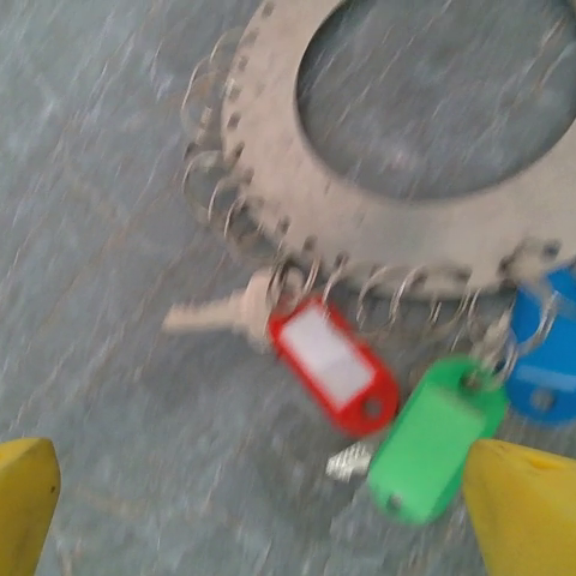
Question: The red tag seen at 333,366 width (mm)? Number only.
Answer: 22

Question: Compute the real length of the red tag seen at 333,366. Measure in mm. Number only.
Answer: 45

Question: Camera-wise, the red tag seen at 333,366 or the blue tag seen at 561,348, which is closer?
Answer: blue tag

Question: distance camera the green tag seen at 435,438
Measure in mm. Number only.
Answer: 127

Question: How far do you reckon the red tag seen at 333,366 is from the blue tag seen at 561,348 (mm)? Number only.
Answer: 61

